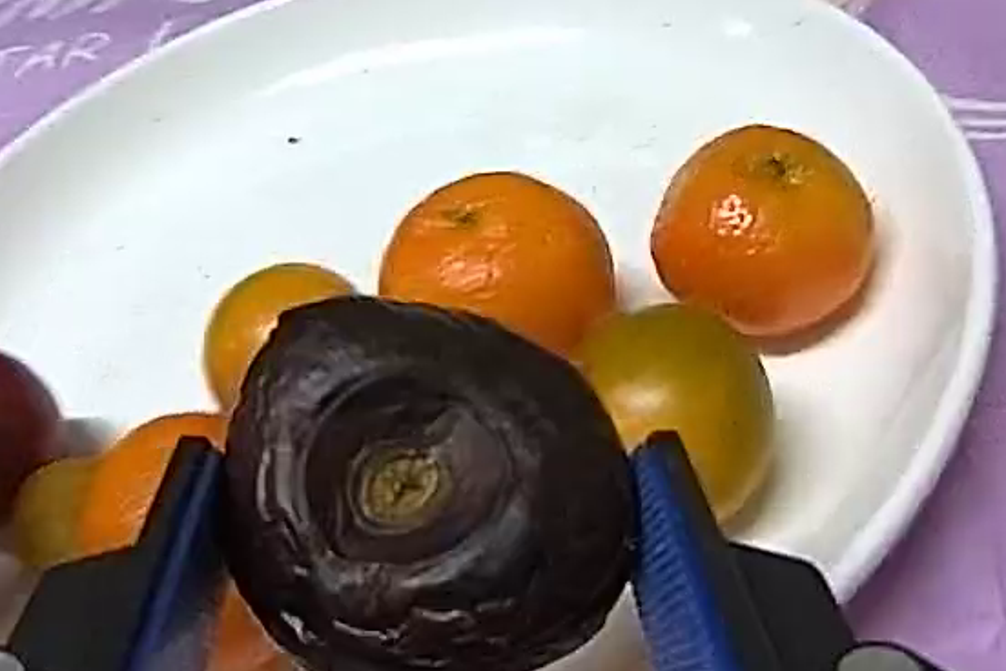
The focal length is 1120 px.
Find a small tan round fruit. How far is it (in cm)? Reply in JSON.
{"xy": [669, 369], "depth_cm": 16.9}
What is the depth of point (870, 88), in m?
0.235
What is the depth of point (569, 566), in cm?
10.7
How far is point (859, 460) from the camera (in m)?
0.175
